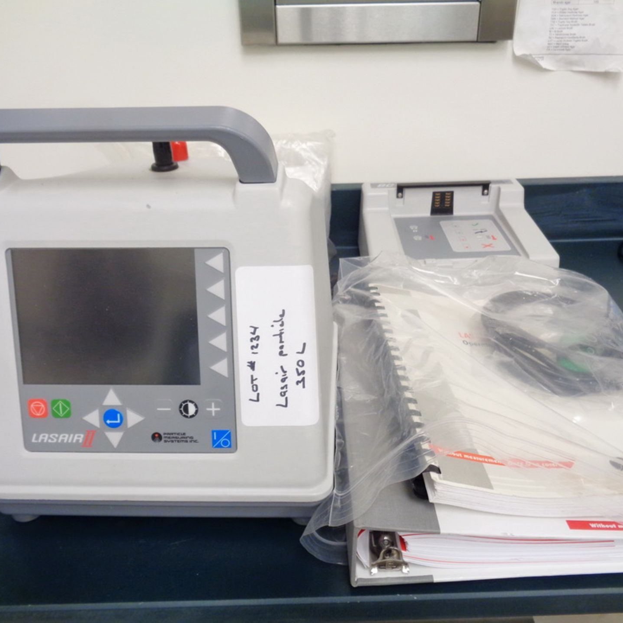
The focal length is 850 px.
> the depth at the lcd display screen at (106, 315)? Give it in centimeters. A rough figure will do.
55 centimeters.
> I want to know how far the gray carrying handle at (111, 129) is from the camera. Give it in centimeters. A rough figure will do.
52 centimeters.
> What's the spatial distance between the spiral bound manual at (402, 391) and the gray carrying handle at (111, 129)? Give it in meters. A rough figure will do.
0.28 meters.
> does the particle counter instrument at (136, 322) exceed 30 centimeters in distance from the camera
Yep.
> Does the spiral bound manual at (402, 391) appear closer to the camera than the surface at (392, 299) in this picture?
Yep.
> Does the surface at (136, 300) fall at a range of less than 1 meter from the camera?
Yep.
